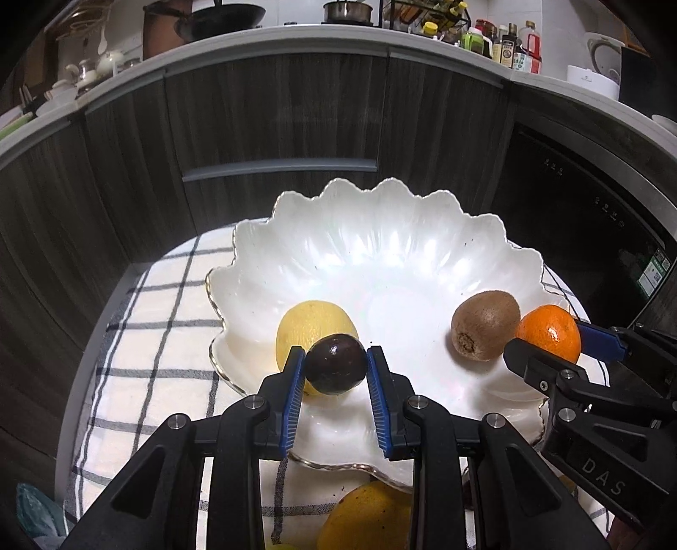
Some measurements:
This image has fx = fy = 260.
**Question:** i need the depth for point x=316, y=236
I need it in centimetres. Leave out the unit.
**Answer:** 26.2

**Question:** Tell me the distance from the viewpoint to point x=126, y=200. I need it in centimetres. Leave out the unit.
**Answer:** 65.1

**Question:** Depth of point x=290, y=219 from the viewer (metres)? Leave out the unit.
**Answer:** 0.246

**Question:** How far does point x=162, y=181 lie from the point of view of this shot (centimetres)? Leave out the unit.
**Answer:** 63.7

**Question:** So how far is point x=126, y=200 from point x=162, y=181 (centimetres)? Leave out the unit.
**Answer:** 18.7

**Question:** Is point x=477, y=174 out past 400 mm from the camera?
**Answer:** Yes.

